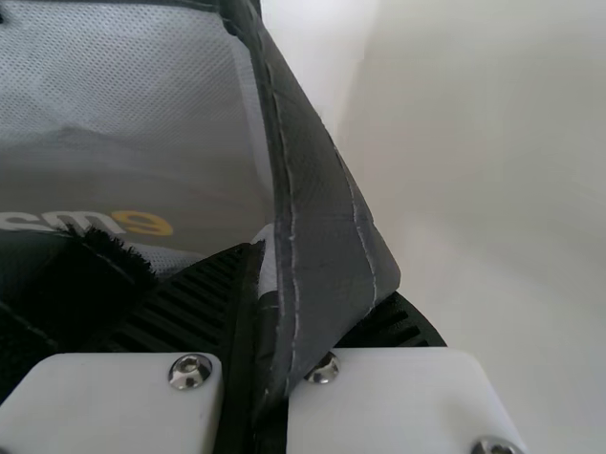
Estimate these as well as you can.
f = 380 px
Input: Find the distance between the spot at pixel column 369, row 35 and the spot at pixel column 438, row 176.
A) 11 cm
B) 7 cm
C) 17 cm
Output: C
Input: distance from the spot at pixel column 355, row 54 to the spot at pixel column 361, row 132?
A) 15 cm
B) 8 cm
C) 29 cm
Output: B
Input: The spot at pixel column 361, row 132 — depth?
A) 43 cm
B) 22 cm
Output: A
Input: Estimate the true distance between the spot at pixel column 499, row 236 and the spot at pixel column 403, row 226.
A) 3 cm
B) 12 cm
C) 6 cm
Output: B
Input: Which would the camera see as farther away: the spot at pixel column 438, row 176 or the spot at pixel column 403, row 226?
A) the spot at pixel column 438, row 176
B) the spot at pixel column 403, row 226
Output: B
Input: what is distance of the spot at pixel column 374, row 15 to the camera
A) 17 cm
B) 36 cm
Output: B
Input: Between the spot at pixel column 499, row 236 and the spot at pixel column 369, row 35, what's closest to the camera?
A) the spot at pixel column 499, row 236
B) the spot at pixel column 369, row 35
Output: A
